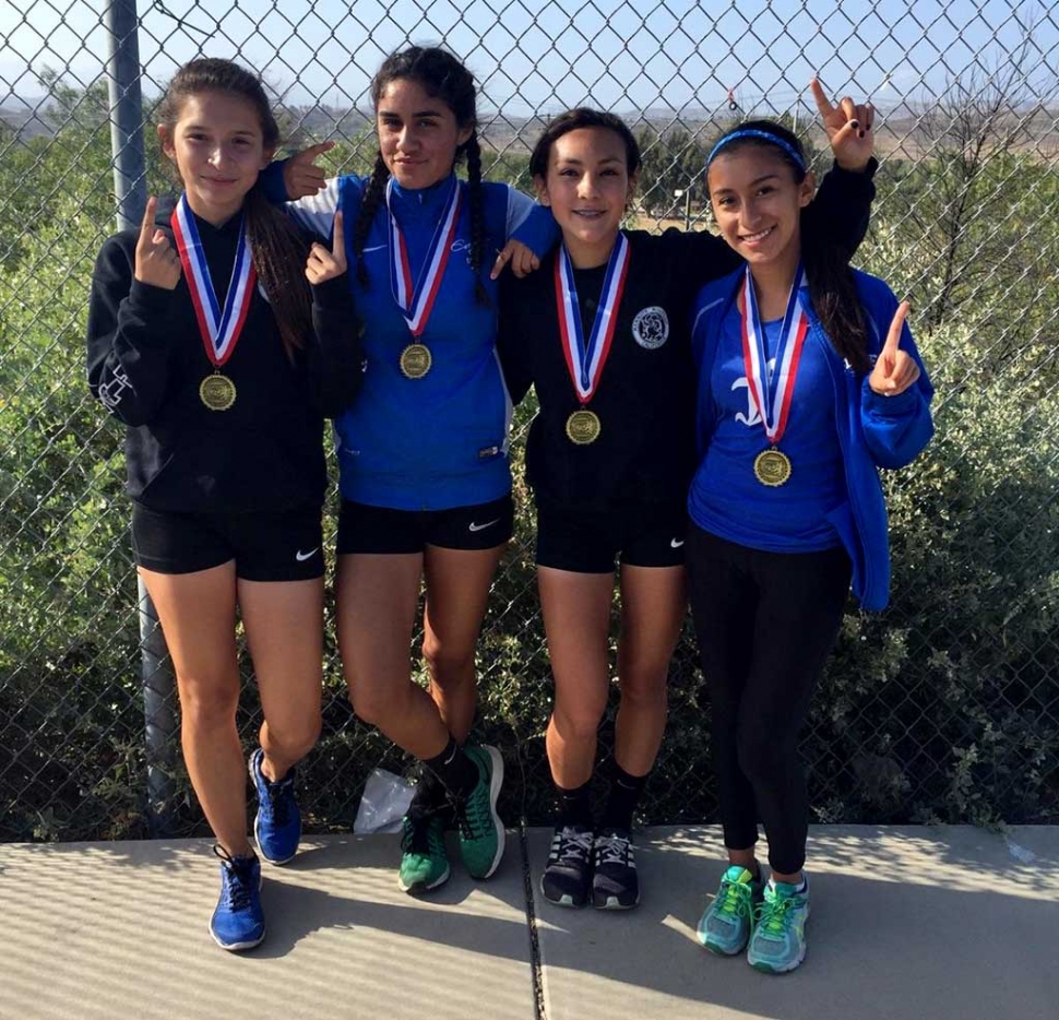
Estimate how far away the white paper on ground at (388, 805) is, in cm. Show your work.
Edge pixels: (386, 770), (364, 834)
True size ≈ 21.9 cm
Size in the image = √((386 - 364)² + (834 - 770)²) = 68 px
Focal length ≈ 1090 px
Depth = focal length · true size / size in the image = 1090 · 21.9 / 68 = 351.0 cm
